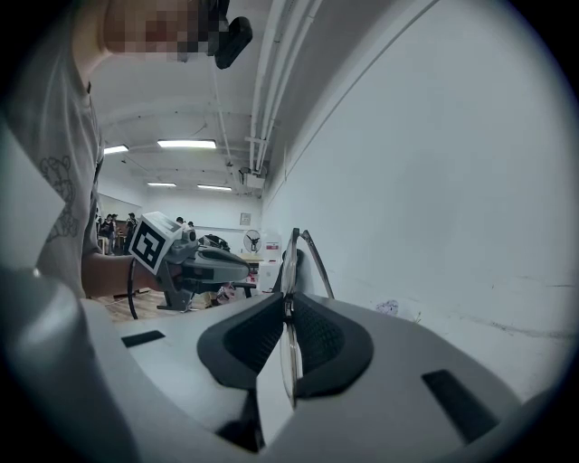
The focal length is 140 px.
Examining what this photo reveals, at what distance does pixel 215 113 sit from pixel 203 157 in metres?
1.696

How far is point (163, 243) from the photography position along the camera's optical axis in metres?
0.150

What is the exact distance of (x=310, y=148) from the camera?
1.122 m

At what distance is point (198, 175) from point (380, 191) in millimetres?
5323

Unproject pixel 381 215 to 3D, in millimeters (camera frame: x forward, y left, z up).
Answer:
(451, -340, 41)

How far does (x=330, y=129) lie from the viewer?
0.803 m

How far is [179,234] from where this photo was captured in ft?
0.607

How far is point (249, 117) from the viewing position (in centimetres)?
207.0

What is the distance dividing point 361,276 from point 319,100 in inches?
55.01

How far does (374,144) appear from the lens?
472 millimetres

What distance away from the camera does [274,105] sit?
1187 millimetres

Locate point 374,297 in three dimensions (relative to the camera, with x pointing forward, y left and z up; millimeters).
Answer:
(429, -320, -268)

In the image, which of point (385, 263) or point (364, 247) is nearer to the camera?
point (385, 263)

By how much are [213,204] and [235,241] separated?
1.754m

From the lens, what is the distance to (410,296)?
0.301m

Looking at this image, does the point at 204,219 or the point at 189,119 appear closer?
the point at 189,119

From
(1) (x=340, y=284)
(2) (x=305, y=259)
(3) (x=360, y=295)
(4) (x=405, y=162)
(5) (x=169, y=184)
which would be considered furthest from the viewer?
(5) (x=169, y=184)

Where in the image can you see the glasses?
[293, 258]
